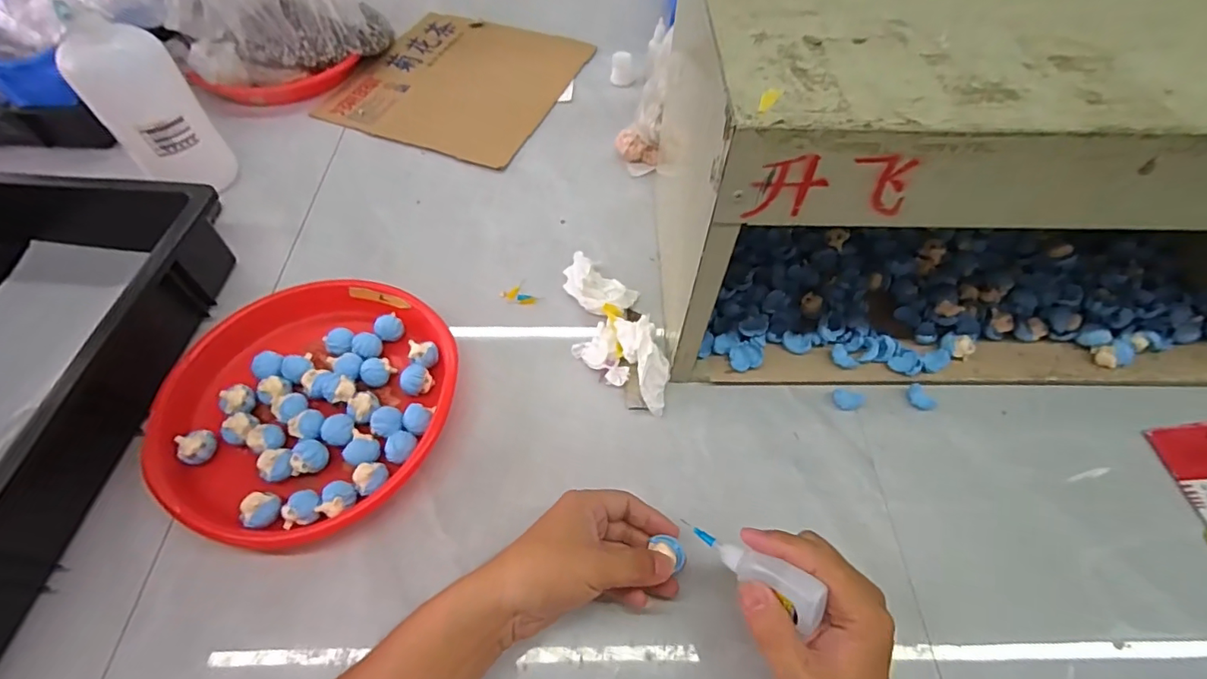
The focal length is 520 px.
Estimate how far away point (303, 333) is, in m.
0.46
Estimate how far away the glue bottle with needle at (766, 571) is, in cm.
33.3
